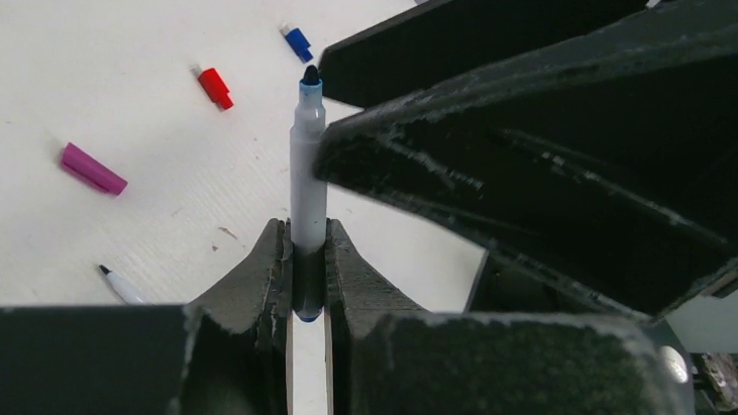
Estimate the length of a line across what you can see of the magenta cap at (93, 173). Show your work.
Physical size ≈ 4.0 cm
Edge pixels: (63, 152), (120, 192)
Size in pixels = sqrt((120 - 63)^2 + (192 - 152)^2) = 70 px
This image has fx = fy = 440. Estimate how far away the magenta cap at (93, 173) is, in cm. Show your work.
Depth = focal length * physical size / size in pixels = 440 * 4.0 / 70 = 25.1 cm
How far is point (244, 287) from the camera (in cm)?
8.8
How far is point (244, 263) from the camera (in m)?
0.102
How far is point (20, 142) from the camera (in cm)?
25.5
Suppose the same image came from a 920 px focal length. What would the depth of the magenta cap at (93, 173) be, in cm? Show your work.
Depth = focal length * physical size / size in pixels = 920 * 4.0 / 70 = 52.6 cm
